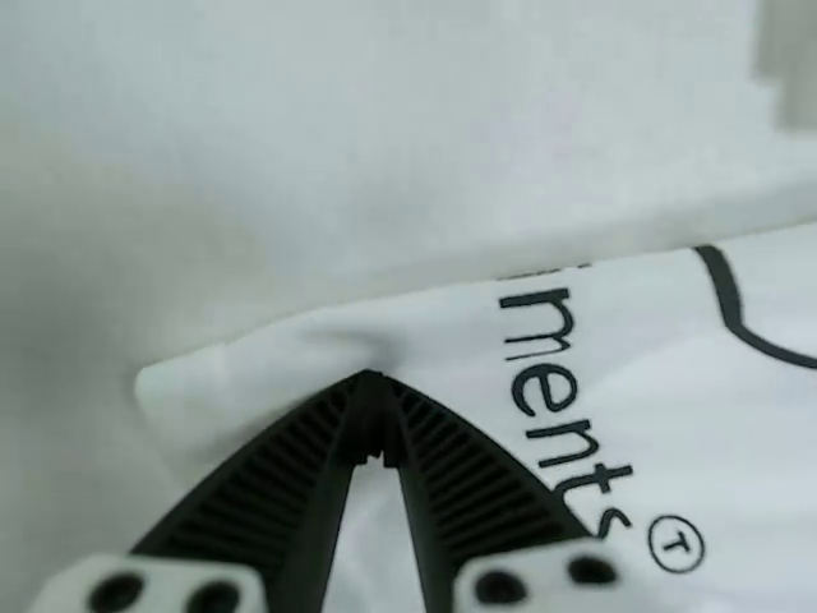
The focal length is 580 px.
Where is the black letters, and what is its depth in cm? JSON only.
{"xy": [548, 396], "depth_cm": 13.6}
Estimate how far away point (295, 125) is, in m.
0.102
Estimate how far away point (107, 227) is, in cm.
10.9
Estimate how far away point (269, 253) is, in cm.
11.1
